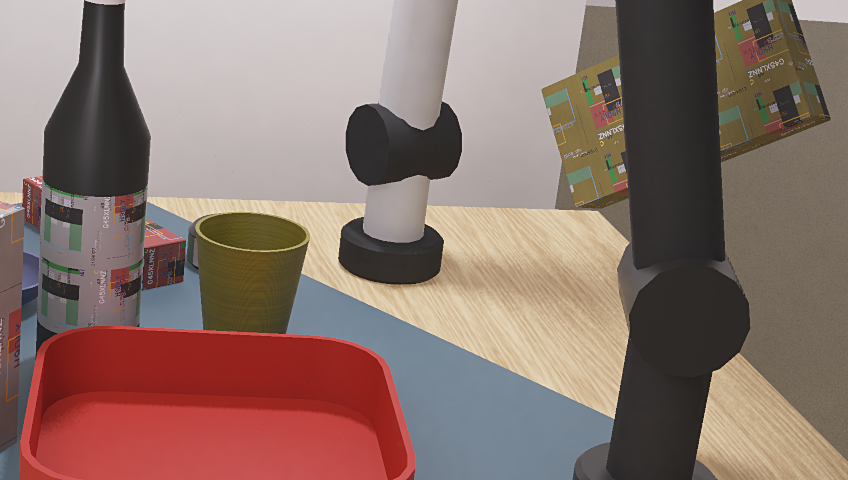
So how far away from us is the cup at (249,275) in this picture? around 1.23m
camera distance: the surface at (312,313) less than the surface at (267,355)? (yes/no) no
In this image, which is closer: the surface at (239,366) or the surface at (711,229)? the surface at (711,229)
Let me know the depth of the surface at (604,415). around 1.25m
If I'm looking through this camera, how far away is the surface at (480,466)? around 1.14m
